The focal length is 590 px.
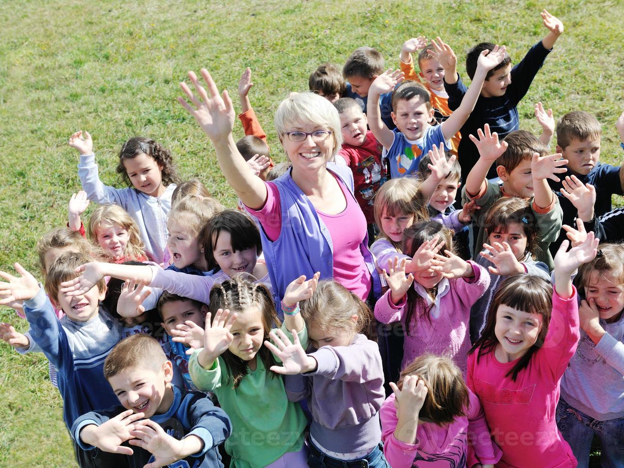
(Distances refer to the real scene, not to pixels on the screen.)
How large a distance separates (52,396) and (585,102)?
7.01m

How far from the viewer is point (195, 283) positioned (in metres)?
3.47

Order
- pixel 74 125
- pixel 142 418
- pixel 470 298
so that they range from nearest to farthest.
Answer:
pixel 142 418, pixel 470 298, pixel 74 125

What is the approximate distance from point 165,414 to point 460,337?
5.43ft

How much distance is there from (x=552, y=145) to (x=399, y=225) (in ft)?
13.8

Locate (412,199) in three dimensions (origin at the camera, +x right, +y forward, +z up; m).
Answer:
(0.66, 3.85, 0.22)

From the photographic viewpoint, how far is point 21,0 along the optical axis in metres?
12.2

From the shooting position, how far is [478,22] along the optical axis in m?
9.27

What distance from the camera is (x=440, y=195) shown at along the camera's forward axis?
419 centimetres

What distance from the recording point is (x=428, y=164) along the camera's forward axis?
429cm

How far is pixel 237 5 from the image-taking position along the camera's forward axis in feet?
36.5

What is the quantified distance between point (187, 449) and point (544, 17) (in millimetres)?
4691

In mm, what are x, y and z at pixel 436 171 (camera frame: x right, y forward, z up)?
(834, 3951, 420)

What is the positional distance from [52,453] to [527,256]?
11.8 ft

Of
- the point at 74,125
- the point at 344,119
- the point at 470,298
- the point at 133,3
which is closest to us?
the point at 470,298

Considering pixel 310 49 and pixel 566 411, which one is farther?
pixel 310 49

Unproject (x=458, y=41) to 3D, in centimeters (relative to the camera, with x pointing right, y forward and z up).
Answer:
(220, 889, 289)

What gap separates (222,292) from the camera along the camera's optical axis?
3.06 metres

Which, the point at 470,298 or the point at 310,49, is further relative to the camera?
the point at 310,49

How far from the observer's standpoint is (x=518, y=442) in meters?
3.01

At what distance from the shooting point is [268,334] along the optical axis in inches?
119

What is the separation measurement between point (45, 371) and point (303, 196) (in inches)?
125
